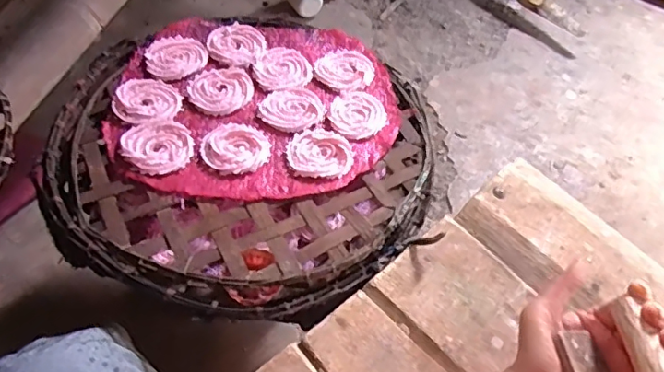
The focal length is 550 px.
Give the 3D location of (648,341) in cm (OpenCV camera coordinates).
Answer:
(19.1, 9.4, 33.0)

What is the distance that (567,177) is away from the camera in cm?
111.6

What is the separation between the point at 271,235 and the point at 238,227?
5.6cm

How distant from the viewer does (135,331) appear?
0.819 meters

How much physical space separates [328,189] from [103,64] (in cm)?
34.3

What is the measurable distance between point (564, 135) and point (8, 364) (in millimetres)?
1098

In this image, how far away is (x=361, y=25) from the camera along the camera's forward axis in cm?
136.3

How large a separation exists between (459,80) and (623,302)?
0.981m

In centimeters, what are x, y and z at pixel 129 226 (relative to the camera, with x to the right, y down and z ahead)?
(-21.0, 4.2, 56.9)

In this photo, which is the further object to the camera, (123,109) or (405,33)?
(405,33)

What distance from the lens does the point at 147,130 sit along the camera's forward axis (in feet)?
2.072

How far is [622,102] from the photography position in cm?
126.4

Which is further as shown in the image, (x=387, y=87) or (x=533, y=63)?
(x=533, y=63)

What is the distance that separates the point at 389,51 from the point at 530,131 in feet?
1.252

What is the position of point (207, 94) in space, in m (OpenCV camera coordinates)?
(-0.155, -0.115, 0.684)

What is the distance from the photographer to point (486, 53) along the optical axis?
1350 millimetres

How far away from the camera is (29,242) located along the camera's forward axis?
890mm

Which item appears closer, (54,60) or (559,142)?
(54,60)

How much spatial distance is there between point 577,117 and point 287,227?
35.55 inches

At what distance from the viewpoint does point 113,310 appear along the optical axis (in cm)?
84.7

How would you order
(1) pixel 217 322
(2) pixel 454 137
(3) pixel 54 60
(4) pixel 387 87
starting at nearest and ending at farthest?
1. (3) pixel 54 60
2. (4) pixel 387 87
3. (1) pixel 217 322
4. (2) pixel 454 137

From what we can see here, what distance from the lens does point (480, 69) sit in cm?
130.8

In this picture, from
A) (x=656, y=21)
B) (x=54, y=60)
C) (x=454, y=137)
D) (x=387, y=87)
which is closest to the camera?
(x=54, y=60)
